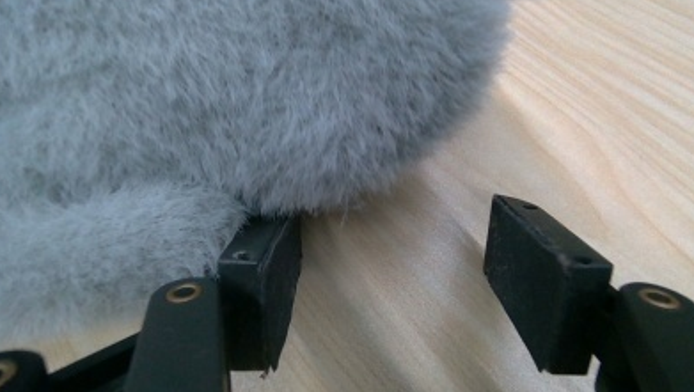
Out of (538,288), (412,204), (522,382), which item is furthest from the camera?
(412,204)

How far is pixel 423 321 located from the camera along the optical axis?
10.4 centimetres

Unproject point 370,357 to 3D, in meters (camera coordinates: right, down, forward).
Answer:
(0.006, 0.042, 0.100)

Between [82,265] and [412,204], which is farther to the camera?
[412,204]

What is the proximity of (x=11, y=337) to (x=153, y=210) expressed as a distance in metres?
0.039

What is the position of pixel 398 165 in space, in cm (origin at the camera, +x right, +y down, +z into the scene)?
(1.3, -0.8, 9.9)

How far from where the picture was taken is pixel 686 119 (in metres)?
0.131

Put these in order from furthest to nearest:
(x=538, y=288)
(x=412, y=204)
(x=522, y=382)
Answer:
(x=412, y=204) → (x=522, y=382) → (x=538, y=288)

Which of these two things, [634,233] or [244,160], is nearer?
[244,160]

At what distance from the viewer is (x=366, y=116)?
0.293 feet

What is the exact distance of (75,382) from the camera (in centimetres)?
5.8

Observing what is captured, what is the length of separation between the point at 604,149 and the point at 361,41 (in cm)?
9.7

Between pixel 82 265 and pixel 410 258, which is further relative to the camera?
pixel 410 258

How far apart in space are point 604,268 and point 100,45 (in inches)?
4.27

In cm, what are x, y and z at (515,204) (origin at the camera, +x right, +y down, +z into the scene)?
(3.8, 0.2, 8.6)

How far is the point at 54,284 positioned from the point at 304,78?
0.242 ft

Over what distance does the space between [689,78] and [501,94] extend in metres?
0.073

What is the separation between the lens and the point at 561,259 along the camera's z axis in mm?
64

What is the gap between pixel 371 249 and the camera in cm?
11.3

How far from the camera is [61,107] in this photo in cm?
8.7

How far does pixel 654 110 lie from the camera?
0.437 feet

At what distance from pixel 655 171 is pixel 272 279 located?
5.02 inches

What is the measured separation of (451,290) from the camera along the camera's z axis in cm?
10.7
